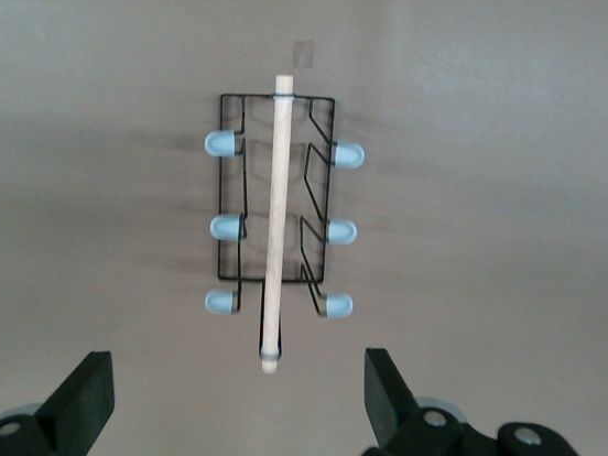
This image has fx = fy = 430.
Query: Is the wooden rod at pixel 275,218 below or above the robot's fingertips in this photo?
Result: above
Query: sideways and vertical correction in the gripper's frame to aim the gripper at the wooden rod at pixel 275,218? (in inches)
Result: right: 0.7 inches; up: 1.1 inches
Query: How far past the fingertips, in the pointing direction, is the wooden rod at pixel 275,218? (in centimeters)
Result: 19.3 centimeters
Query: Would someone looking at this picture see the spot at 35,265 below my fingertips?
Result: no
